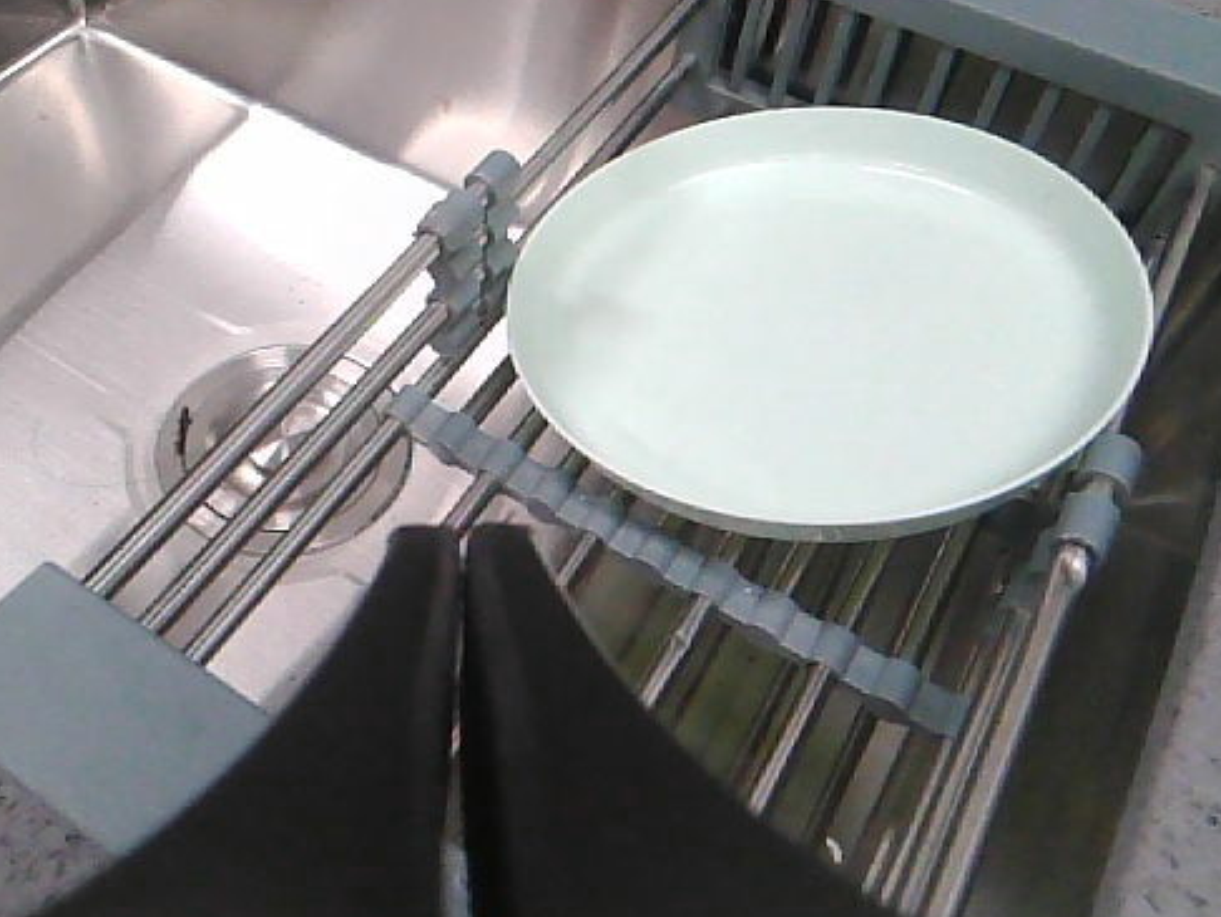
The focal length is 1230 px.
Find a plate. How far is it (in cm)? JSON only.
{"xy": [825, 302], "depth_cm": 40.0}
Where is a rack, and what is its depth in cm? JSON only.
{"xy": [669, 546], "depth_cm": 36.3}
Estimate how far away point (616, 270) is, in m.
0.423
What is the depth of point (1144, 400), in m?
0.356
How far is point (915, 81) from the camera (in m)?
0.447
